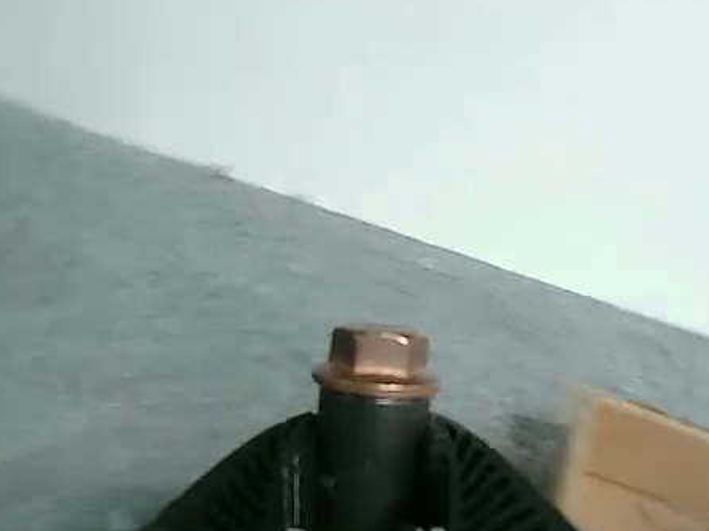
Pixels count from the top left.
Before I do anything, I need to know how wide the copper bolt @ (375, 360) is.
1.2 centimeters.

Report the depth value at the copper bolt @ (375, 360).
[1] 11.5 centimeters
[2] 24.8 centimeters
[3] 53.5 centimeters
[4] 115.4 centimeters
[1]

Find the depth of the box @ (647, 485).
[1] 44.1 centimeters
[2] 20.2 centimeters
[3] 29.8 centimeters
[3]

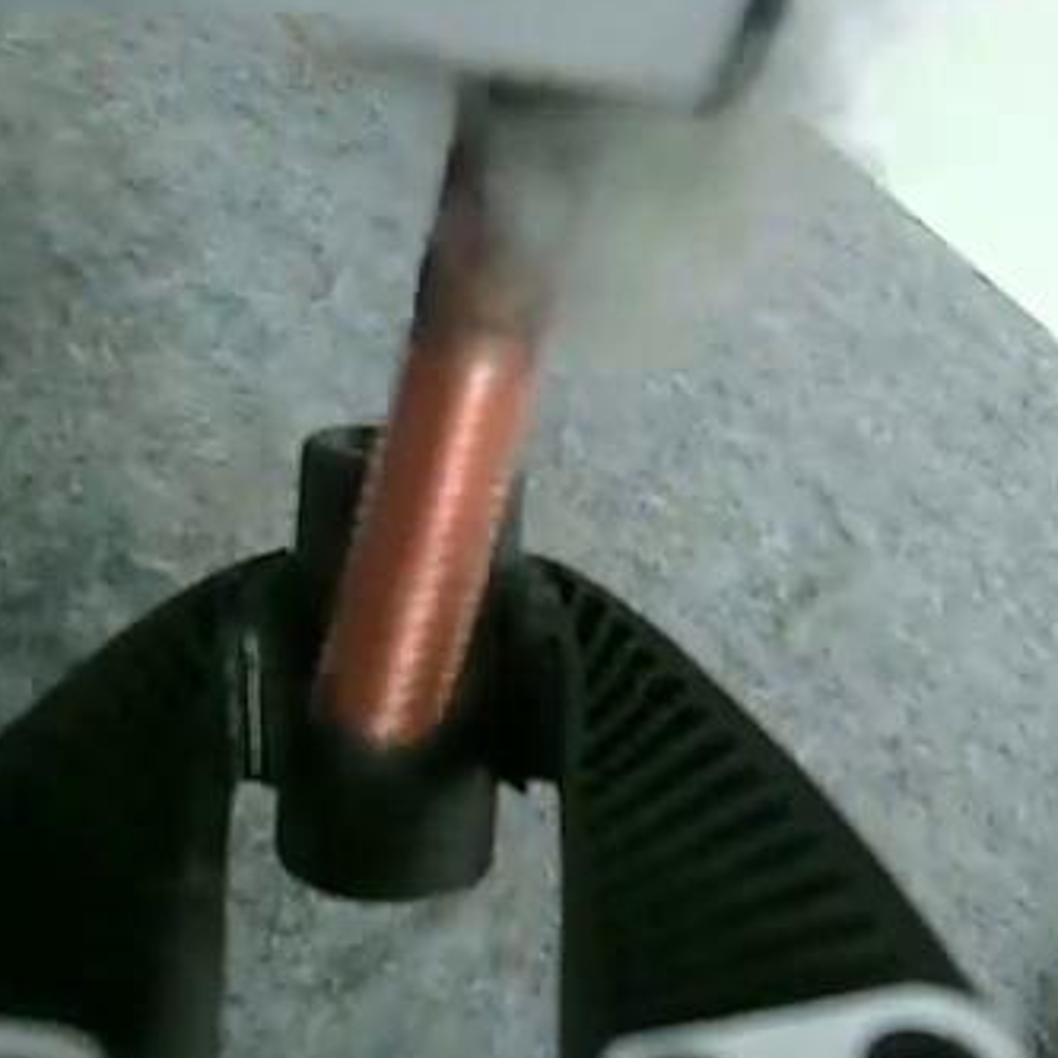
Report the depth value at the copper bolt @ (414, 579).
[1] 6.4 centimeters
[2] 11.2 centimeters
[2]

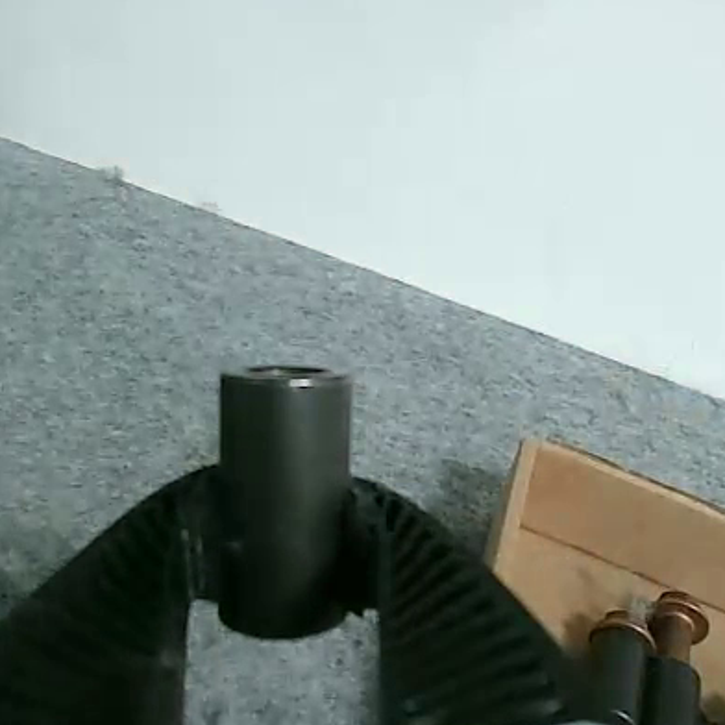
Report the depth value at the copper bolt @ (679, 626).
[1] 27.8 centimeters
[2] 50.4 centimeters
[1]

